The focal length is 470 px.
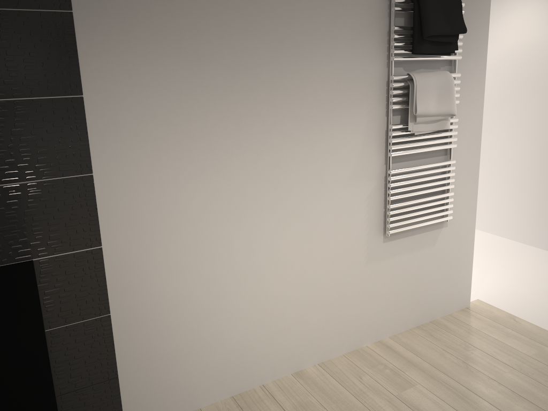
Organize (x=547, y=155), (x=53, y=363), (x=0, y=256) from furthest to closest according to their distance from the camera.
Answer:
(x=547, y=155) → (x=53, y=363) → (x=0, y=256)

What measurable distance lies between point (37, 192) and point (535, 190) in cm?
369

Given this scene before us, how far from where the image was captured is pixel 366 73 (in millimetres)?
2248

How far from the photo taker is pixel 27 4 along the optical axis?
1.53m

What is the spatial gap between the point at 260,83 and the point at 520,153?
2871 millimetres

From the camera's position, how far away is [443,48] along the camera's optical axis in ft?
7.70

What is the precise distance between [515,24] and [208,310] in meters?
3.39

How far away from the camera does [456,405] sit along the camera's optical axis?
2109mm

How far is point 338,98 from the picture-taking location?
2.20m

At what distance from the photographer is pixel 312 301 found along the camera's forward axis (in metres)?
2.35

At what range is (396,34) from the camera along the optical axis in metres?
2.24

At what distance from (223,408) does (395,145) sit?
4.87ft

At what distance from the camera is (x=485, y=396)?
216 cm

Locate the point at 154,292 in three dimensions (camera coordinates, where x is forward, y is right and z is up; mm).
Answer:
(1935, -486, -421)

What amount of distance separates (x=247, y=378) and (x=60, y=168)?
1.29 m

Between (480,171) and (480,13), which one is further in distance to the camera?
(480,171)

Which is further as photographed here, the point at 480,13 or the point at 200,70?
the point at 480,13

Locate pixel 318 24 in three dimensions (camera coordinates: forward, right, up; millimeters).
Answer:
(2070, 193, 723)

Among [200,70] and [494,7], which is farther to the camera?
[494,7]

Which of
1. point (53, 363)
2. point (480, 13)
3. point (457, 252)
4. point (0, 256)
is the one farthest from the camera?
point (457, 252)

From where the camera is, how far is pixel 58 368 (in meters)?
1.80

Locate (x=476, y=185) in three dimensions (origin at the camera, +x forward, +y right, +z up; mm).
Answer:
(2797, 1194, 23)

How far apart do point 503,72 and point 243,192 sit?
2.98 m
